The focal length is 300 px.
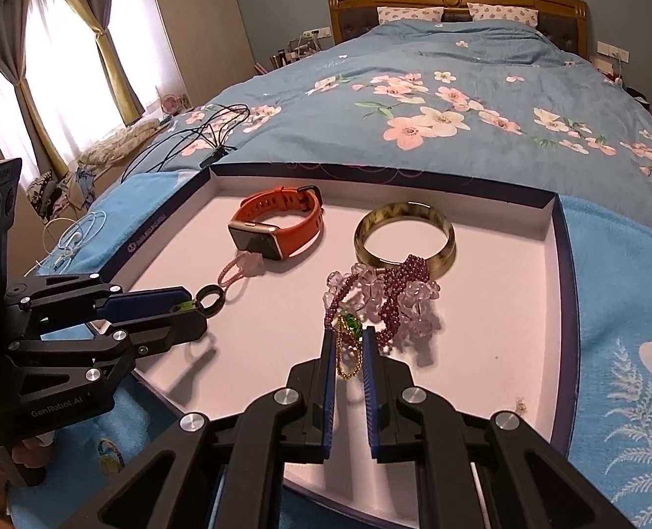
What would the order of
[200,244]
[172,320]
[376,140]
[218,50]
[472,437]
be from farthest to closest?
[218,50], [376,140], [200,244], [172,320], [472,437]

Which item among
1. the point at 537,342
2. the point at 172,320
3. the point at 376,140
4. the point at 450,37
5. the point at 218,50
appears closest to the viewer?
the point at 537,342

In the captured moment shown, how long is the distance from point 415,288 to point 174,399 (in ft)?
0.460

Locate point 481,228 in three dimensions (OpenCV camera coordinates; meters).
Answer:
(0.100, -0.024, 0.177)

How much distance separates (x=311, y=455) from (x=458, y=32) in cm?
187.3

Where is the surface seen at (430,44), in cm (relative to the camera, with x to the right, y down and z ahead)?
(43.7, -97.2, 101.3)

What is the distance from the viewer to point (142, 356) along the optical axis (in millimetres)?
123

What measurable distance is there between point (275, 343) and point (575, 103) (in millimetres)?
926

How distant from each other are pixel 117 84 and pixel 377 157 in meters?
2.454

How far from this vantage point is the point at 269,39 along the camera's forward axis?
6.958 ft

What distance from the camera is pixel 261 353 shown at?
0.152m

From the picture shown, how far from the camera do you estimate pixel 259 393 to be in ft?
0.448

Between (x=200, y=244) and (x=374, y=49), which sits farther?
(x=374, y=49)

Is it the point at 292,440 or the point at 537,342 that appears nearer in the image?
the point at 292,440

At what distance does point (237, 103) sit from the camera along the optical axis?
3.114 ft

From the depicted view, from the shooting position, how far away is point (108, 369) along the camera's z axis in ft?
0.327

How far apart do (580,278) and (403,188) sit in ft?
0.424

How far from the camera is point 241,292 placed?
0.186 meters

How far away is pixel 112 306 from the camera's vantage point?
0.140 metres

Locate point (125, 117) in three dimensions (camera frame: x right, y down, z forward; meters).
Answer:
(-1.624, -1.165, 1.821)

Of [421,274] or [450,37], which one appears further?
[450,37]

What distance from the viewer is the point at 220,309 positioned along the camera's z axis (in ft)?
0.590

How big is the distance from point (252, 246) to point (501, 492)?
0.610 feet
